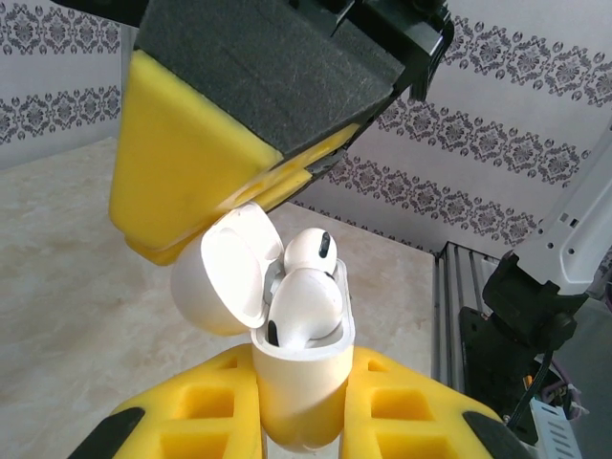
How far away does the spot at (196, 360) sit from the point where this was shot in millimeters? 382
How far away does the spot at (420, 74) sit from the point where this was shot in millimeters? 103
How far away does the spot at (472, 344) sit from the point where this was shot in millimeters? 476
